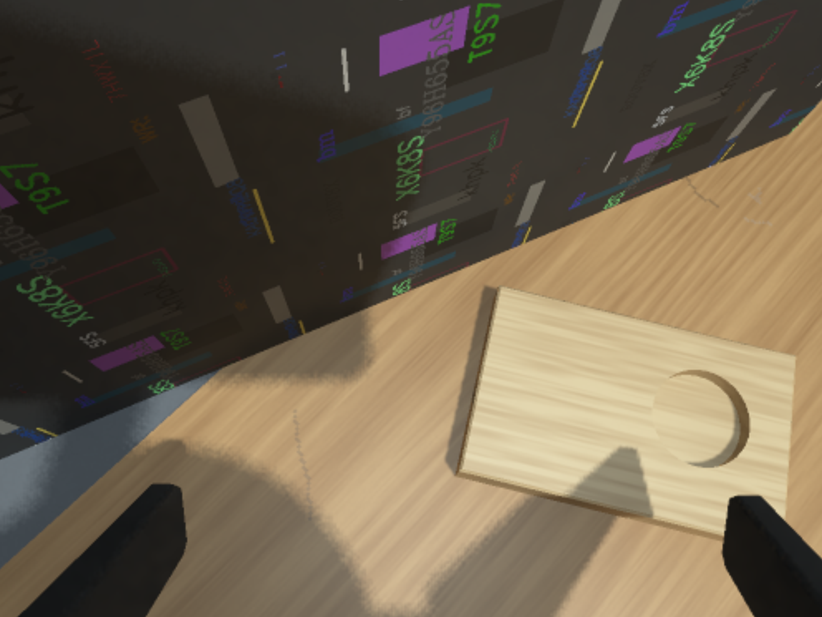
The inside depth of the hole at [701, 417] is 4 millimetres.
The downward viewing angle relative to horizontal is 70°.
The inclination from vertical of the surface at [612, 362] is 90°.
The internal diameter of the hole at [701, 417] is 20 millimetres.
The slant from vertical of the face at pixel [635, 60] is 0°.
